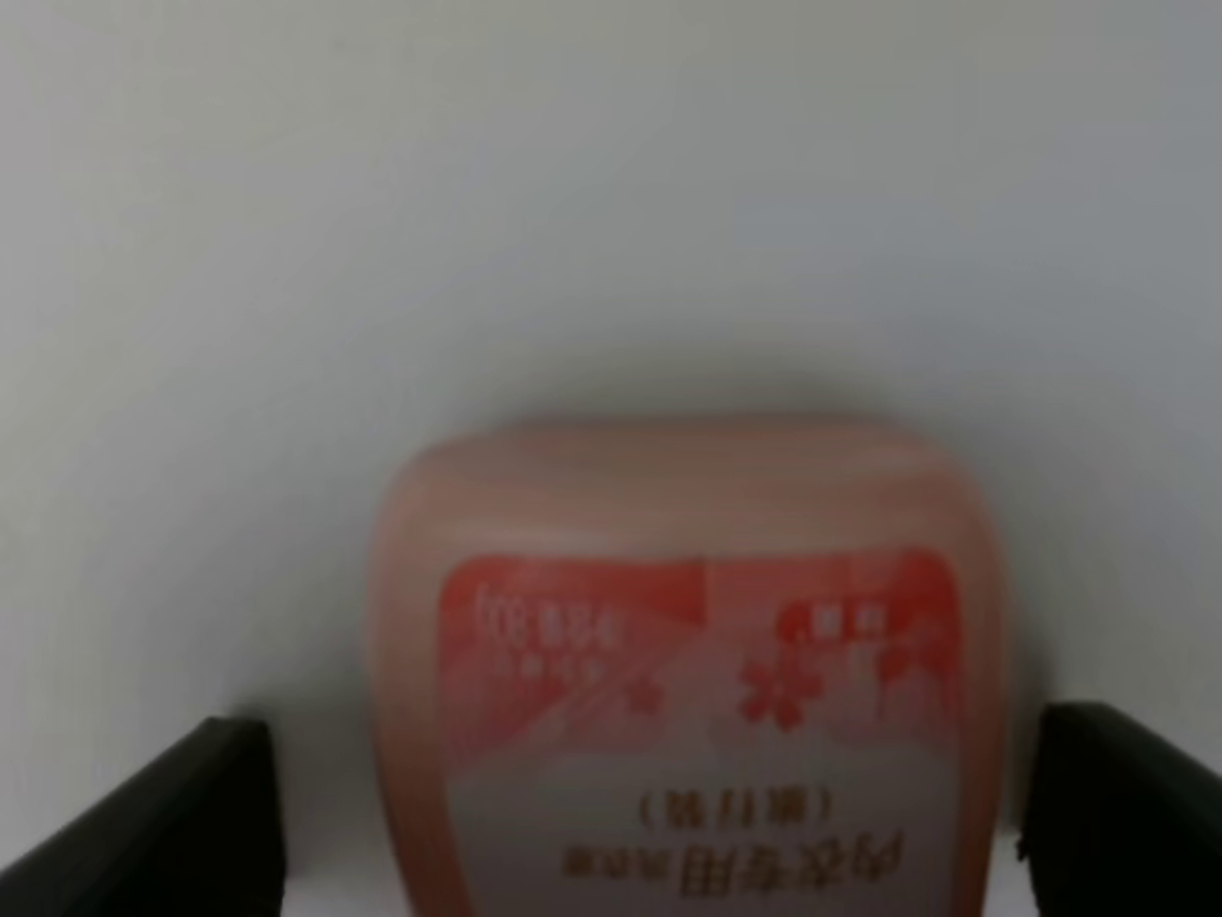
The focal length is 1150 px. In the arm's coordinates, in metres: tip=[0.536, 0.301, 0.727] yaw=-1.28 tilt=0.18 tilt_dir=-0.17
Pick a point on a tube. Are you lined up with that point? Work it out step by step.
Tube: pixel (688, 667)
Going straight down, the gripper lands at: (652, 750)
Offset right in the picture ≈ 0.000 m
Offset up in the picture ≈ 0.022 m
Picture right, in the arm's axes = (cos(yaw), sin(yaw)) = (cos(-1.28), sin(-1.28)) = (0.287, -0.958)
Picture up, in the arm's axes = (-sin(yaw), cos(yaw)) = (0.958, 0.287)
Move = offset right × picture right + offset up × picture up = 0.000 × (0.287, -0.958) + 0.022 × (0.958, 0.287) = (0.021, 0.006) m
New position = tip + move = (0.536, 0.301) + (0.021, 0.006) = (0.557, 0.307) m
Length of the move = √(0.021² + 0.006²) = 0.022 m
Lined up (within 0.02 m)? 0.022 ≥ 0.02, so no
